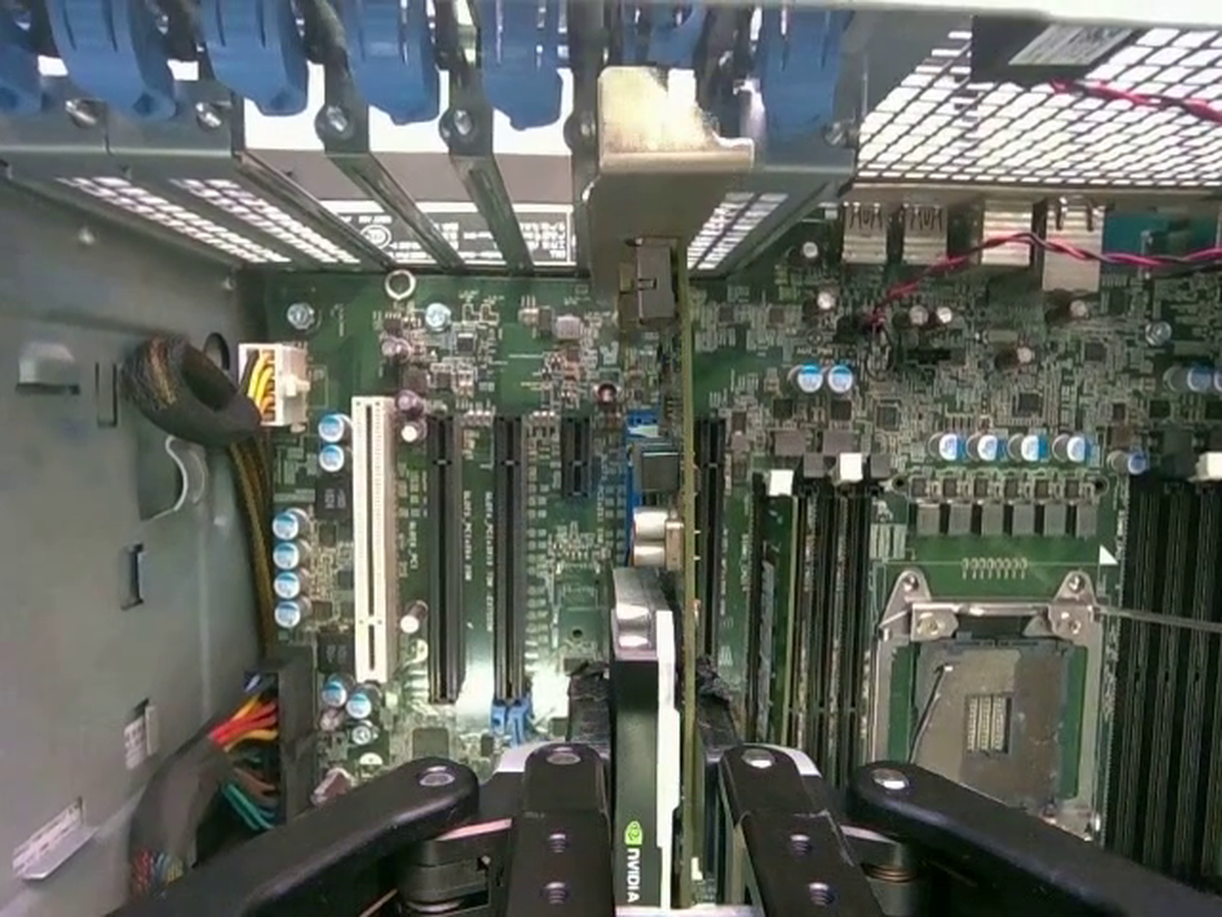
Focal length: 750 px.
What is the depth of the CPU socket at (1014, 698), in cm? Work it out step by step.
Actual size: about 7.7 cm
Edges: (873, 692), (1098, 703)
Apparent size = sqrt((1098 - 873)^2 + (703 - 692)^2) = 225 px
Depth = focal length * actual size / apparent size = 750 * 7.7 / 225 = 25.7 cm
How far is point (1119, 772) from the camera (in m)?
0.249
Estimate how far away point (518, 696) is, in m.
0.239
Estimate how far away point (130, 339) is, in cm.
17.3
